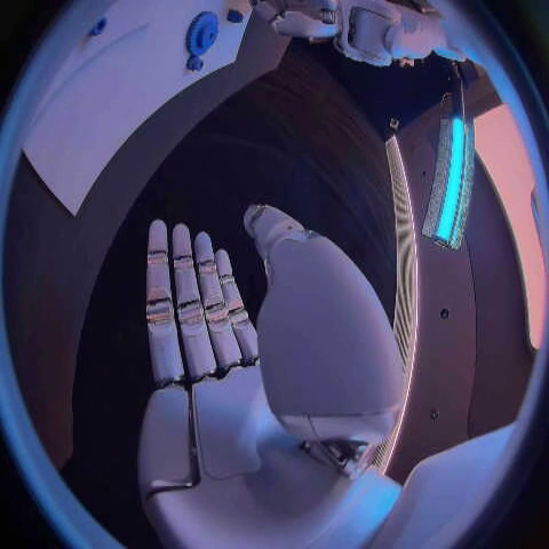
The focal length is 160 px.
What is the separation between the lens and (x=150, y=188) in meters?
0.23

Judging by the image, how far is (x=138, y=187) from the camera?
0.683 ft

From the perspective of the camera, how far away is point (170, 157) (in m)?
0.26
